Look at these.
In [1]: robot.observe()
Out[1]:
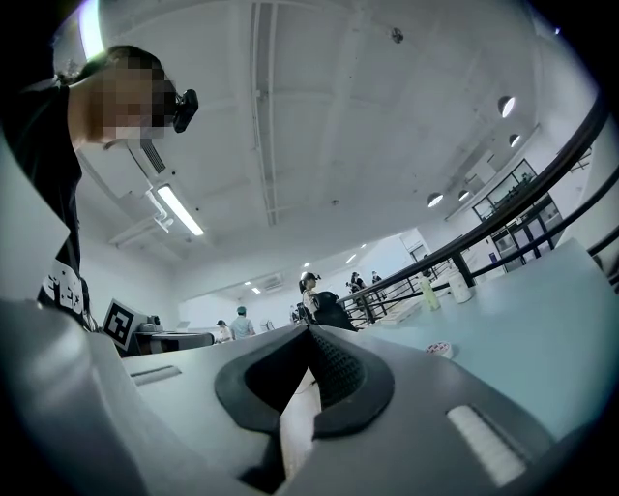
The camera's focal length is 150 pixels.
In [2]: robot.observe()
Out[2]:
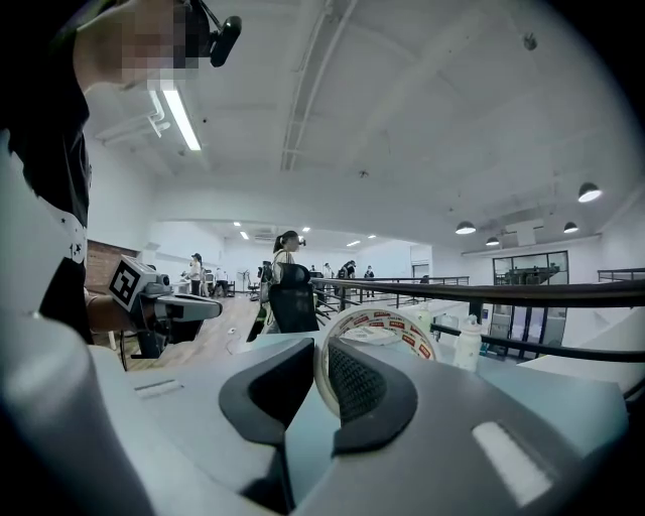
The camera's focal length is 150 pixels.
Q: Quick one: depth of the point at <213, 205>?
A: 265cm or so.
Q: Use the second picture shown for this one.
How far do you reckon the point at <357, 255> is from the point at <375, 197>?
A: Somewhere around 243cm.
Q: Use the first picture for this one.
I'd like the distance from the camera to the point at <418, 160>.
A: That's 323cm.
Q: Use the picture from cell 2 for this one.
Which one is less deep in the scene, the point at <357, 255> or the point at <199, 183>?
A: The point at <199, 183> is closer to the camera.
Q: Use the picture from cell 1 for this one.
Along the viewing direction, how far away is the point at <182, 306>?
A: I'd say 282cm.
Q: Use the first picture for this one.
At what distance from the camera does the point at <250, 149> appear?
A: 187cm or so.
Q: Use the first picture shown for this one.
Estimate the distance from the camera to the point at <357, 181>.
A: It's about 362cm away.
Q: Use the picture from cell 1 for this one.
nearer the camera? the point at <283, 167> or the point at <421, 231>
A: The point at <283, 167> sits closer.
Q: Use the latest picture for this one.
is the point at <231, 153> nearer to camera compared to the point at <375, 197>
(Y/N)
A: Y
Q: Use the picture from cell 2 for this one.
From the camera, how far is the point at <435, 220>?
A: It's 420cm away.
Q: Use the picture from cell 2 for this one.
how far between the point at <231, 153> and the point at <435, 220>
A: Roughly 583cm.
